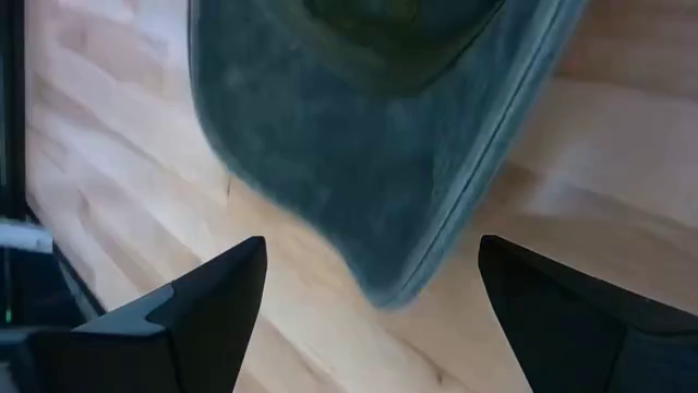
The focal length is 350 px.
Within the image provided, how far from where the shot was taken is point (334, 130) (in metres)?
0.17

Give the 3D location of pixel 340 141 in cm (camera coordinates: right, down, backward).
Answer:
(-0.3, -2.6, -16.5)

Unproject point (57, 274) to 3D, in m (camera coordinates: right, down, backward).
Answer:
(-0.376, 0.100, -0.455)

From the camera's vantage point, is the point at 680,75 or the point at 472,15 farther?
the point at 472,15

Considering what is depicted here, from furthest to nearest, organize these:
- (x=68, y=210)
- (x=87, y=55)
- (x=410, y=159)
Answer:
1. (x=68, y=210)
2. (x=87, y=55)
3. (x=410, y=159)

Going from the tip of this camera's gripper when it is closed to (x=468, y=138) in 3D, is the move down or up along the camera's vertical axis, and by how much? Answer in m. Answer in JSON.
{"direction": "up", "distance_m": 0.040}

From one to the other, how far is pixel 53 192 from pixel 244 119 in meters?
0.39

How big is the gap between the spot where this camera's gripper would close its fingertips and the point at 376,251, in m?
0.05

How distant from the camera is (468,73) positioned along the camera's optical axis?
12.5cm

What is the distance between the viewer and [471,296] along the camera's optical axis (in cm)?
14.1

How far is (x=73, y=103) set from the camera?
0.36 meters

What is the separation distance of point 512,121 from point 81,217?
1.431 feet

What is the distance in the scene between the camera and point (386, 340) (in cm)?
16.6

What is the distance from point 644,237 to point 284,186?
0.15 meters

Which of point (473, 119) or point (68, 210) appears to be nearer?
point (473, 119)

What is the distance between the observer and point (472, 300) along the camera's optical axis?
14.1cm

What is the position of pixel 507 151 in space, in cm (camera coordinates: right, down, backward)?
(5.8, -1.7, -12.8)

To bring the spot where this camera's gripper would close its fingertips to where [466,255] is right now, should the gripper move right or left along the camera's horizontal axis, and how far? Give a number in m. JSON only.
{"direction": "right", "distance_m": 0.037}

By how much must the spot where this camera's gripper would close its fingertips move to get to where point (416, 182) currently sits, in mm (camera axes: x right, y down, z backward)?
(17, -24, -35)

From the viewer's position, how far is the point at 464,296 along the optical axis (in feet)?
0.47

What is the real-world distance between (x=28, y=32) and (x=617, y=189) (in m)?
0.60

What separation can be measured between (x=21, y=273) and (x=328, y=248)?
1.922ft

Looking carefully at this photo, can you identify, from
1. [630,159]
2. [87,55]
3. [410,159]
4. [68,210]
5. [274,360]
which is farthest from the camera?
[68,210]

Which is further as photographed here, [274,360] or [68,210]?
[68,210]

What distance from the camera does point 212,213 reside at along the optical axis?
9.34 inches

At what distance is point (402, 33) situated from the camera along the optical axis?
0.14 metres

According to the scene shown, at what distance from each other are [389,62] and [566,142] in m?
0.07
